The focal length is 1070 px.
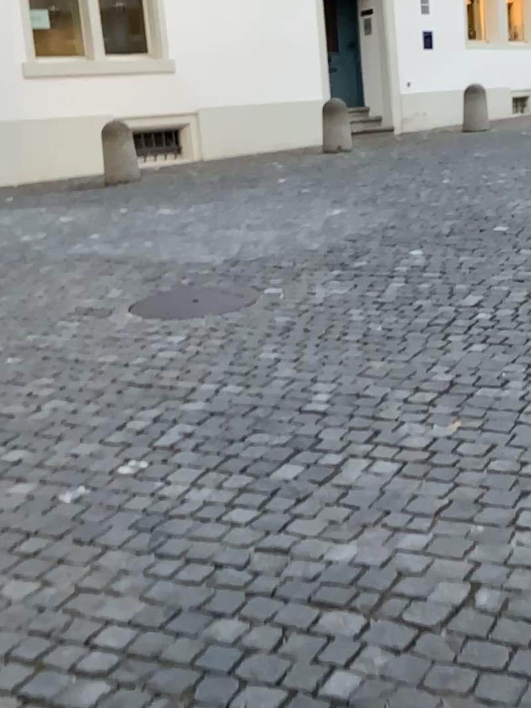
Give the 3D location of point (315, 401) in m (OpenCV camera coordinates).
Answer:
(0.20, 0.19, 4.31)

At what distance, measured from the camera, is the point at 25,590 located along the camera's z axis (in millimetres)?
3034

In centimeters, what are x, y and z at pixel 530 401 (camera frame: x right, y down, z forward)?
(99, 18, 398)

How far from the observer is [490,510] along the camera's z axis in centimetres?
313

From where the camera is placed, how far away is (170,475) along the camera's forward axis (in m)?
3.71

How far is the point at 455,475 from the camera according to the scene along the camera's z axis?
3409mm

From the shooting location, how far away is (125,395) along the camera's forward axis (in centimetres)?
467

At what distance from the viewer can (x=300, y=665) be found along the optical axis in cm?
250

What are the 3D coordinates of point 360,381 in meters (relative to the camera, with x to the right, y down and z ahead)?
(0.40, 0.11, 4.49)

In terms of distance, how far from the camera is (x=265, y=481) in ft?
11.7

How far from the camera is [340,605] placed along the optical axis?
2730 mm

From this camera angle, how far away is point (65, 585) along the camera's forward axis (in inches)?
119
